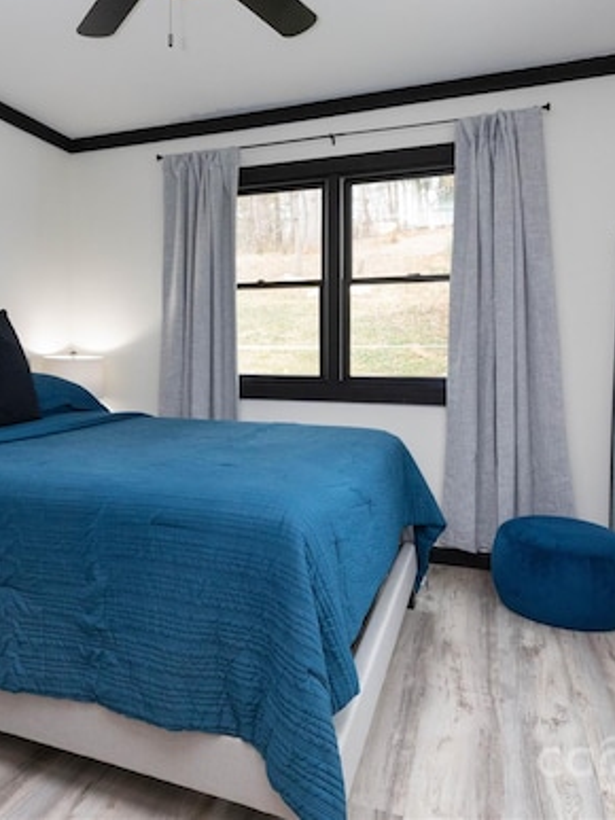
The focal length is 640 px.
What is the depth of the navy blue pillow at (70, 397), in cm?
317.2
